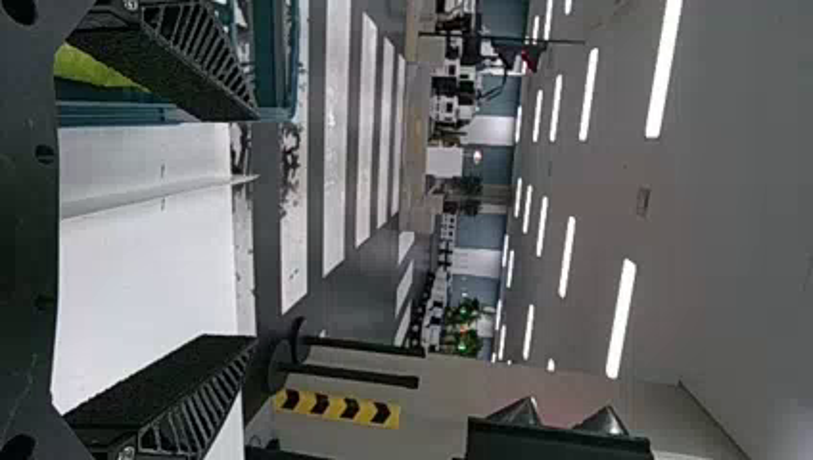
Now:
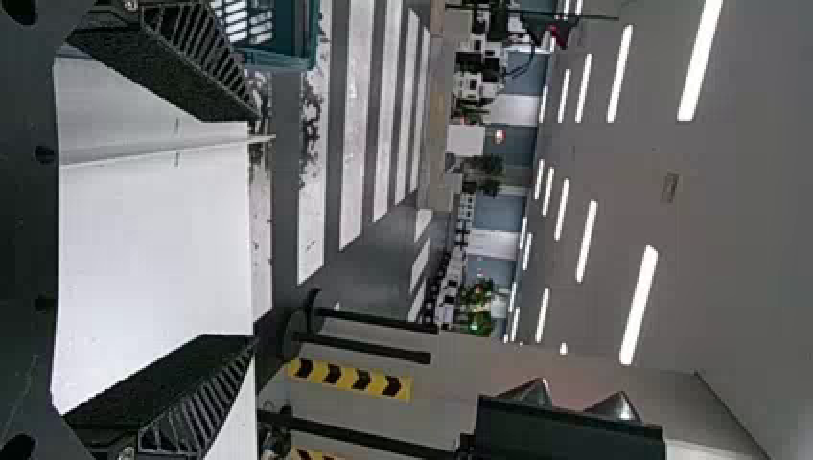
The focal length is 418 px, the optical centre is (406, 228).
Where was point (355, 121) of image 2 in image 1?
[335, 148]
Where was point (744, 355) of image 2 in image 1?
[723, 363]
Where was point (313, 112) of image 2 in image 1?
[292, 141]
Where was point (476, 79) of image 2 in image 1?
[452, 102]
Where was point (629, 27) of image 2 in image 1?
[595, 50]
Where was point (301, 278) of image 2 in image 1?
[285, 307]
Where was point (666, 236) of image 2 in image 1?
[641, 249]
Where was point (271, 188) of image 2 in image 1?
[252, 219]
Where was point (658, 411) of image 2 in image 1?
[644, 422]
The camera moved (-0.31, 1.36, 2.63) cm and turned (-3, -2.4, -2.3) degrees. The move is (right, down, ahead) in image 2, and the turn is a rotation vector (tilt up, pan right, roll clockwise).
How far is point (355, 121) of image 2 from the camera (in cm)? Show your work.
Same point in image 1: (335, 148)
Lens distortion: small
Corrected for the turn = (335, 148) rotated by (3, 2.4, 2.3) degrees = (356, 123)
Shift in y = 123 - 121 = 2 px, too small to triangulate
Depth by eye ≈ 329.5 cm
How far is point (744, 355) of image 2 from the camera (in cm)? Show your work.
Same point in image 1: (723, 363)
Lens distortion: small
Corrected for the turn = (723, 363) rotated by (3, 2.4, 2.3) degrees = (740, 356)
Shift in x = 740 - 744 = -4 px, too small to triangulate
Depth by eye ≈ 241.7 cm
